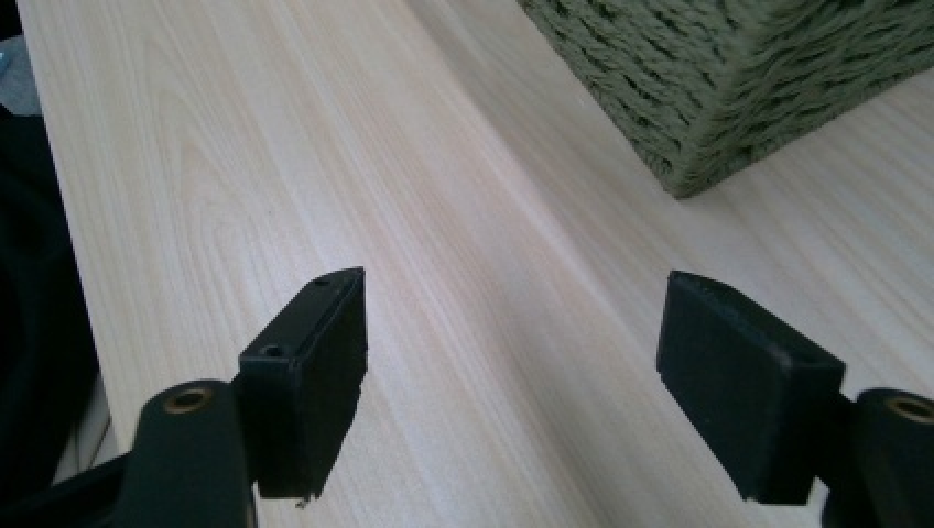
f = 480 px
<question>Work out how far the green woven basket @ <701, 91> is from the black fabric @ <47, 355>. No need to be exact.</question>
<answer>Roughly 37 centimeters.</answer>
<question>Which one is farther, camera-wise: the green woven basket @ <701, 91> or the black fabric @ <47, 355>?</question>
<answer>The black fabric.</answer>
